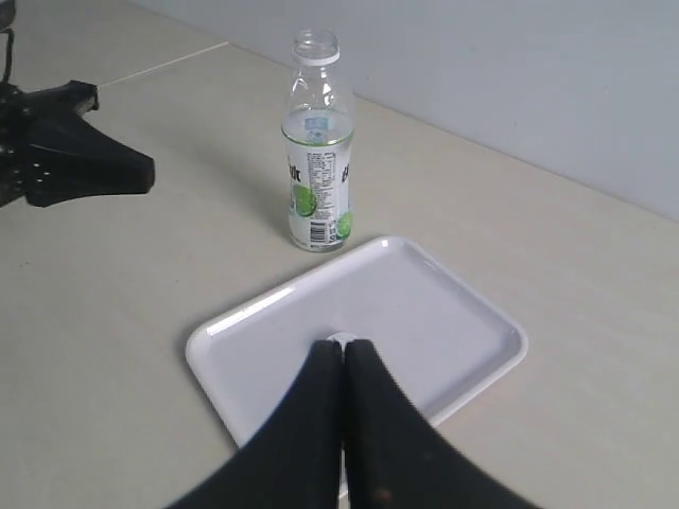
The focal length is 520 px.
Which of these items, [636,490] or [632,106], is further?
[632,106]

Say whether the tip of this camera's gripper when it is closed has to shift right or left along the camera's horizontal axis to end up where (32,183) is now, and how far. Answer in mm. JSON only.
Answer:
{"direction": "left", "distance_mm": 170}

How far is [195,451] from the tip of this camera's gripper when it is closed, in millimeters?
326

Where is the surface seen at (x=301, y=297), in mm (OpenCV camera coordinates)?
(-35, 63, 511)

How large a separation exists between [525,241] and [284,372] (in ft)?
1.02

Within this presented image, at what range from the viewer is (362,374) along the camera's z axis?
9.8cm

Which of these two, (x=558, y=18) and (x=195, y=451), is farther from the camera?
(x=558, y=18)

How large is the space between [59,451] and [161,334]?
12.0cm

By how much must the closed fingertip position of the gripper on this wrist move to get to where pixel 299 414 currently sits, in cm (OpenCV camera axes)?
(-0.8, -0.5, -3.5)

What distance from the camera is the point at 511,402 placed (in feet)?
1.42

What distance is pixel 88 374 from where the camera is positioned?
1.470 ft

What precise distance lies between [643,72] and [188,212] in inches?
20.51

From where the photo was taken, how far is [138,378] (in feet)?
1.46

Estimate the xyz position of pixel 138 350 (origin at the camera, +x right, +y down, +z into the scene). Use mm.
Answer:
(-177, 104, 468)

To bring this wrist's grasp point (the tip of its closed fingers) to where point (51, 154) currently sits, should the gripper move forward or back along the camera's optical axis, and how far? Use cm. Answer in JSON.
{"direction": "forward", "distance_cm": 15.9}

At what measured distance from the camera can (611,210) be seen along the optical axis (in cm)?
63.5

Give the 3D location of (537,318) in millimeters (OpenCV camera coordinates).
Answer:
(190, 81, 501)

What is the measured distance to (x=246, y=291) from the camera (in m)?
0.52

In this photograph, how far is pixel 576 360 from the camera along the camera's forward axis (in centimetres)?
46.6

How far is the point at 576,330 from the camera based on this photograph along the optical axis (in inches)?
19.38

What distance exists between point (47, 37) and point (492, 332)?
97.1 centimetres

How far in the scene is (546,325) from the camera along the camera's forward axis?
1.627ft

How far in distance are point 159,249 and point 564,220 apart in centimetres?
46.3

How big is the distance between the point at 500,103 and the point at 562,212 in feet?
0.55

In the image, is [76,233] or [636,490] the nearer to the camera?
[636,490]

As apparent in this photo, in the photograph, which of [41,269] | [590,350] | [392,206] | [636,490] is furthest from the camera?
[392,206]

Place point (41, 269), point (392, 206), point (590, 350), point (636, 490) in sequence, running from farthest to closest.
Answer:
point (392, 206)
point (41, 269)
point (590, 350)
point (636, 490)
